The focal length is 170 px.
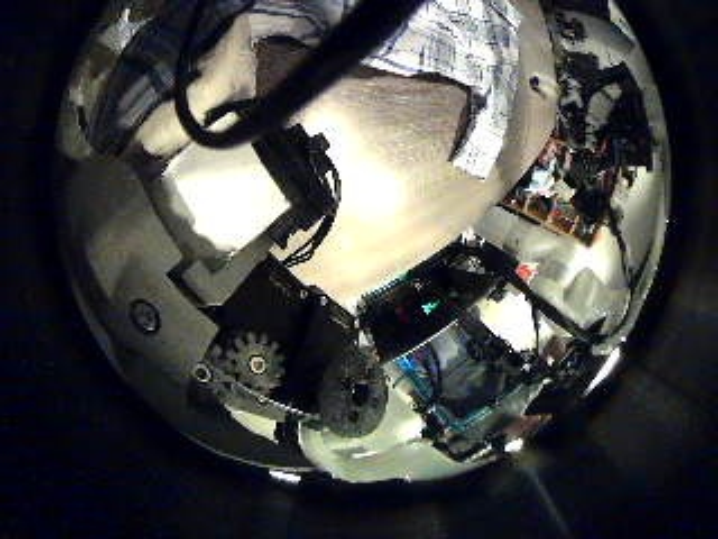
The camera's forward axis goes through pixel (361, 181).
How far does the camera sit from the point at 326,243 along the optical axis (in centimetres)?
15.4

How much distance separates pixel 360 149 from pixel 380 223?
0.265ft

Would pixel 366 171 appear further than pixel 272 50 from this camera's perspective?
Yes

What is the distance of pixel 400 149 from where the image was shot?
15.1cm

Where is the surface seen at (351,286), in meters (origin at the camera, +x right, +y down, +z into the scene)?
(-0.013, 0.130, 0.191)

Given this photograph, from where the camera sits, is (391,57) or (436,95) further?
(436,95)

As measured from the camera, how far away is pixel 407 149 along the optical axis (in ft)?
0.50

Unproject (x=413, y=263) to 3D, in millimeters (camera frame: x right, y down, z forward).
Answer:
(77, 121, 229)

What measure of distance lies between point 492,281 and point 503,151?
33.9cm

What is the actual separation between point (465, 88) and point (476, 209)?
0.20 metres

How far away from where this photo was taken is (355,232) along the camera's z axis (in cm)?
16.3

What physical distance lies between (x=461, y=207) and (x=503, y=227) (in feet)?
0.76

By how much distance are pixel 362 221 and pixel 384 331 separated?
0.43m

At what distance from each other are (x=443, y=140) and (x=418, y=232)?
115 millimetres

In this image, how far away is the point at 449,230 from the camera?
0.776 ft

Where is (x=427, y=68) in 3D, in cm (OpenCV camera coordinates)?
(5.5, -9.5, 12.0)

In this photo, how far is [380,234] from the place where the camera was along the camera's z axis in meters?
0.18

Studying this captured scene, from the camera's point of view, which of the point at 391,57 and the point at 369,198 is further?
the point at 369,198

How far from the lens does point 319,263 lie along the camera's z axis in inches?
6.28

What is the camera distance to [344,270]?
0.18 metres

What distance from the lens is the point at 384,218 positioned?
0.17 metres

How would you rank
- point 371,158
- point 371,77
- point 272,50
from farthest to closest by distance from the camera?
point 371,158, point 371,77, point 272,50

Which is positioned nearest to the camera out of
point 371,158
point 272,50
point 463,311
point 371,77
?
point 272,50
